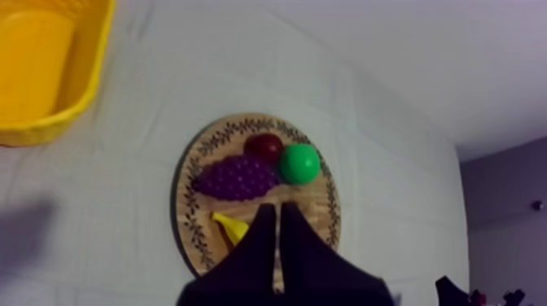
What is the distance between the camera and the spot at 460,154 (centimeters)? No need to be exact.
123
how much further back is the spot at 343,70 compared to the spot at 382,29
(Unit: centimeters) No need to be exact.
10
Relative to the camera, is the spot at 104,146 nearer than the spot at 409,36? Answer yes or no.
Yes
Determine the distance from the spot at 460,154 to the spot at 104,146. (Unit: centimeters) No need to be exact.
136
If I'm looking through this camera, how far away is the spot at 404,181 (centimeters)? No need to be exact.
81
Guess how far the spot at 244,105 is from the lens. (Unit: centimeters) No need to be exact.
53
